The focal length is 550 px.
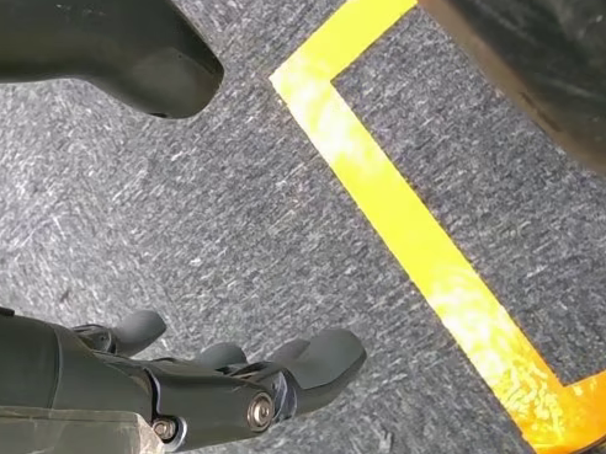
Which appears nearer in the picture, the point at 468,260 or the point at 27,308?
the point at 468,260

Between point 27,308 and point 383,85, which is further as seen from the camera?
point 27,308

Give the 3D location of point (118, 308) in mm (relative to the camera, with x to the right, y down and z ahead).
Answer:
(-281, 125, 816)

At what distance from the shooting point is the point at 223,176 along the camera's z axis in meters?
0.740

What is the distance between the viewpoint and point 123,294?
81.2cm

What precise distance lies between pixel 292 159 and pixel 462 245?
22.5cm

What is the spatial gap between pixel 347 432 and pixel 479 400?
15.1cm

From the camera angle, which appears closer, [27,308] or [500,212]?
[500,212]

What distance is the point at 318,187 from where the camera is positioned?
67.7 centimetres

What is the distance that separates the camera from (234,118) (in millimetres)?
737

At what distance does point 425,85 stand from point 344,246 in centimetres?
20.1

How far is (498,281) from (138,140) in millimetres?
532

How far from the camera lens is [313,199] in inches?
26.70

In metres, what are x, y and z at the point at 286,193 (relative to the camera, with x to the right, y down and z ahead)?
(-0.022, -0.042, 0.696)

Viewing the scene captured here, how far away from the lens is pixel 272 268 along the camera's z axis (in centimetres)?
69.9

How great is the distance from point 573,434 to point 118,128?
69.8 cm

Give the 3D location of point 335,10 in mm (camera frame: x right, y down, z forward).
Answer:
(39, -266, 680)

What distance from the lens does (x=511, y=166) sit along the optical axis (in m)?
0.585

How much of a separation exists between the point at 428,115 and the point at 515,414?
0.315 m

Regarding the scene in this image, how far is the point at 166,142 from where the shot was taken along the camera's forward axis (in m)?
0.789

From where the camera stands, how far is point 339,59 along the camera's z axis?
67.5 centimetres
